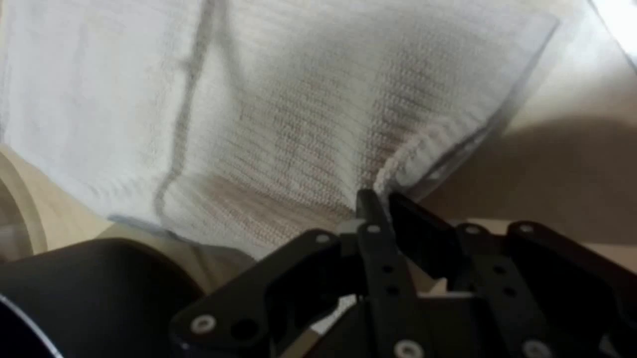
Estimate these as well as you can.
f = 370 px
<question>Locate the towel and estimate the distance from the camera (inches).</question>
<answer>(299, 124), 7.6 inches</answer>
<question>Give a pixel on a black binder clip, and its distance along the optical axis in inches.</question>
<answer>I'd need a view that shows the black binder clip, and this one doesn't.</answer>
